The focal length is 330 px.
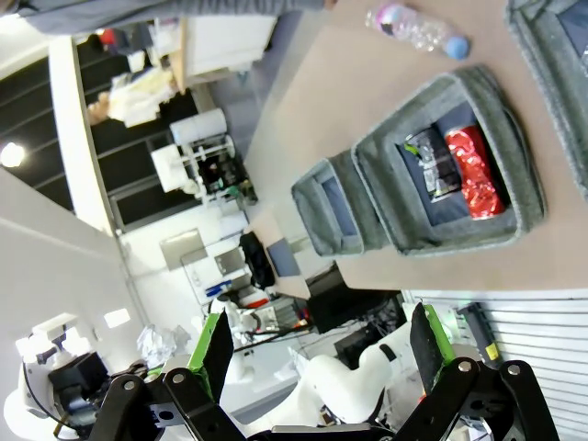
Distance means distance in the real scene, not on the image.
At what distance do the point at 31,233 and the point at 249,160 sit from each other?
3312 millimetres

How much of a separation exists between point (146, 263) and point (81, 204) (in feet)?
5.873

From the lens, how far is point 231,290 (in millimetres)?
5968

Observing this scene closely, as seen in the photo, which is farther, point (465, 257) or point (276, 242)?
point (276, 242)

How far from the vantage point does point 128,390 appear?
88mm

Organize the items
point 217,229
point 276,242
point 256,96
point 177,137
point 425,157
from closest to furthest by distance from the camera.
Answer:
point 425,157 → point 276,242 → point 256,96 → point 177,137 → point 217,229

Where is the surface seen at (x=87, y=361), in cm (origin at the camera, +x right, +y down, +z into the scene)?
(-25.1, 16.3, 33.8)

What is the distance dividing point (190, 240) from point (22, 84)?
479.4cm

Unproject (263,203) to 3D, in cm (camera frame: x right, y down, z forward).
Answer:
(-45.3, -38.7, 521.5)

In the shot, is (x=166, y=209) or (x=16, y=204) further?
(x=166, y=209)

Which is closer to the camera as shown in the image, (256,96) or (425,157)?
(425,157)

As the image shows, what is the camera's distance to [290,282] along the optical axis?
2162mm

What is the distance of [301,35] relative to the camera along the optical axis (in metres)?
2.345

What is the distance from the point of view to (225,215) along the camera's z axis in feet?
22.456

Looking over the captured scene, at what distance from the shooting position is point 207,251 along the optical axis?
6634 mm

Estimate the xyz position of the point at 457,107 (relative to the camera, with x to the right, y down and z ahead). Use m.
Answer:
(0.232, -0.171, 0.416)

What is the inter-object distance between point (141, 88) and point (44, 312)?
2.253 metres

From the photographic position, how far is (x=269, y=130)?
12.484ft

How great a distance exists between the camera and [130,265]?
6.211m

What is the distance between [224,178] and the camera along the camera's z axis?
5.622 meters

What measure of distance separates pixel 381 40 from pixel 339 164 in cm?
26.2

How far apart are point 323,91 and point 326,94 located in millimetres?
12

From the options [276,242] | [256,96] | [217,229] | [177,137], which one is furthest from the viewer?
[217,229]
